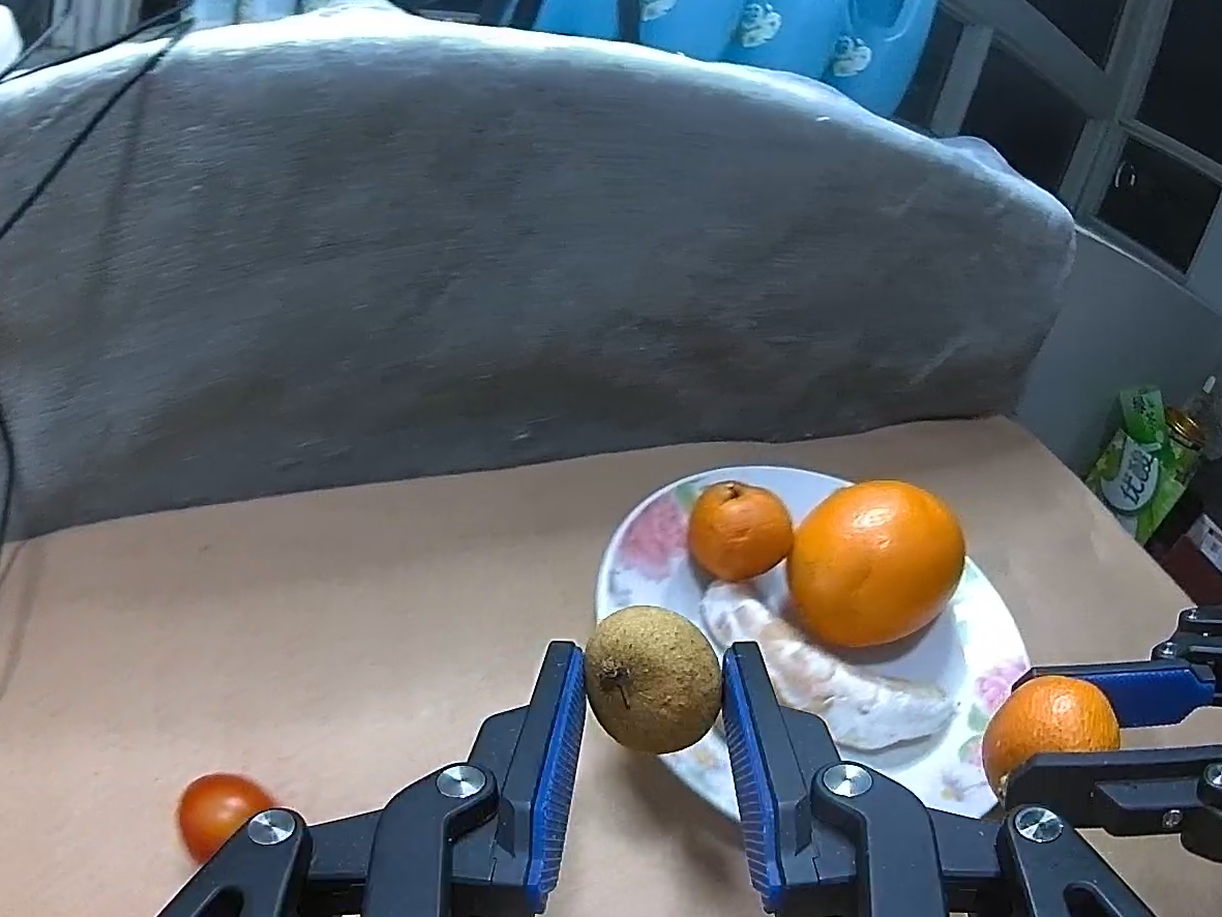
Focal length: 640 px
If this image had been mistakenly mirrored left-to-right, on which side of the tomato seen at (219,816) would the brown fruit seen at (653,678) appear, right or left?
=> Left.
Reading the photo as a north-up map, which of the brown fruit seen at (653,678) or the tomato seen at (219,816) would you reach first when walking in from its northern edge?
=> The brown fruit.
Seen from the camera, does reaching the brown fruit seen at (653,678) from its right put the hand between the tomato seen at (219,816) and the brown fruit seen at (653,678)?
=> No.
